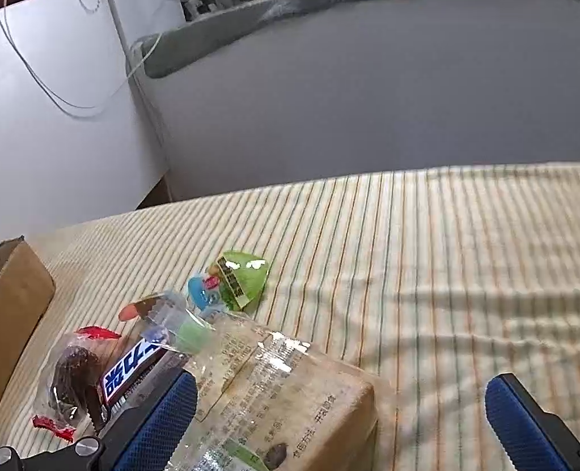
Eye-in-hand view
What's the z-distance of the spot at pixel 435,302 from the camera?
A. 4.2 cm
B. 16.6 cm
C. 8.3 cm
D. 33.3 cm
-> B
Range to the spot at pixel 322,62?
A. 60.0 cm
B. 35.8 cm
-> A
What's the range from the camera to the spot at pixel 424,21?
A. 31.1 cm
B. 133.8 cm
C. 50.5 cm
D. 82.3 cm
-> C
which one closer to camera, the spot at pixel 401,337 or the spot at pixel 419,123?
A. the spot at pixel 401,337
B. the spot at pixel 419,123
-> A
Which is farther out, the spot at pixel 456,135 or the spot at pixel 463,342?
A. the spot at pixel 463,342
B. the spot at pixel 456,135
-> B
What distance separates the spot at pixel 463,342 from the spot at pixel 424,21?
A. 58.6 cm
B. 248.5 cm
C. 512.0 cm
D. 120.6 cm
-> A
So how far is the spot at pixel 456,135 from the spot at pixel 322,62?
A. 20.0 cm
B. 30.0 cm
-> B
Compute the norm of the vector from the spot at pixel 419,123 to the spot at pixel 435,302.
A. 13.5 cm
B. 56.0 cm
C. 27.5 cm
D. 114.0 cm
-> B
